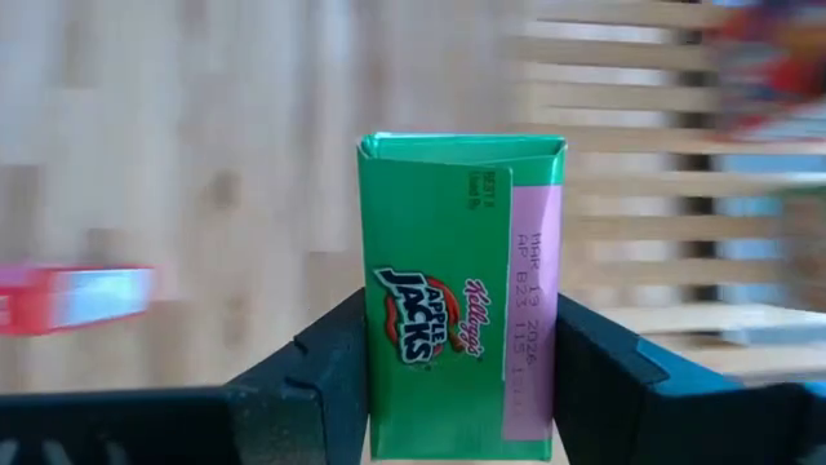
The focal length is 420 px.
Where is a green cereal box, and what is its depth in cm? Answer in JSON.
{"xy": [462, 191], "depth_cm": 7.5}
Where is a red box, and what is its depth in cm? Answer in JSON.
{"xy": [56, 297], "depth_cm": 25.4}
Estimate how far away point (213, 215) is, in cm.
37.9
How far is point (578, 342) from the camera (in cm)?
7.8
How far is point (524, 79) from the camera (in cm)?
42.7
